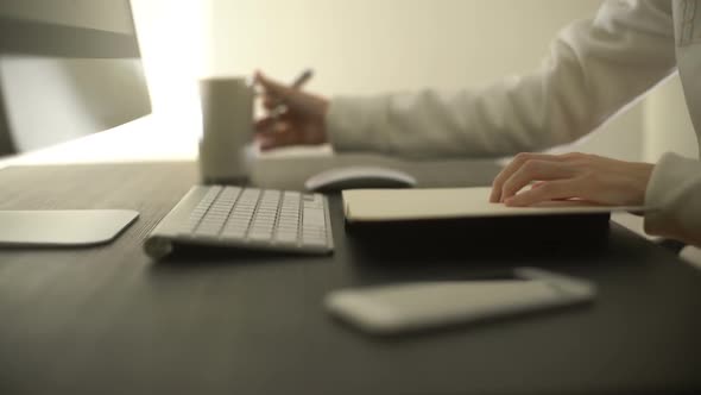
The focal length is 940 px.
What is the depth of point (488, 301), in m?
0.540
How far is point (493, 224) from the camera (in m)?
0.635
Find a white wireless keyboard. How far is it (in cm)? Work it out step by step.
Position in the image: (246, 221)
Edge pixels: (156, 226), (329, 219)
Size in the image = √((329 − 156)² + (226 − 219)²) = 173 px
Actual size ≈ 12.6 cm
Depth = focal length × actual size / size in the image = 940 × 12.6 / 173 = 68.5 cm
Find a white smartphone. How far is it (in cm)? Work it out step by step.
Position in the image: (455, 301)
Edge pixels: (329, 311), (595, 289)
Size in the image = √((595 − 329)² + (311 − 289)²) = 267 px
Actual size ≈ 15.3 cm
Depth = focal length × actual size / size in the image = 940 × 15.3 / 267 = 53.9 cm
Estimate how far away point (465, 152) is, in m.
1.077
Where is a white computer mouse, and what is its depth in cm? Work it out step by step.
Position in the image: (359, 179)
Edge pixels: (304, 182), (414, 177)
Size in the image = √((414 − 304)² + (182 − 177)²) = 110 px
Actual size ≈ 10.2 cm
Depth = focal length × actual size / size in the image = 940 × 10.2 / 110 = 87.2 cm
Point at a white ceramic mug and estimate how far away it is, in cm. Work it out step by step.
Position in the image: (226, 129)
Edge pixels: (222, 182), (228, 77)
Size in the image = √((228 − 222)² + (182 − 77)²) = 105 px
Actual size ≈ 10.6 cm
Depth = focal length × actual size / size in the image = 940 × 10.6 / 105 = 94.9 cm
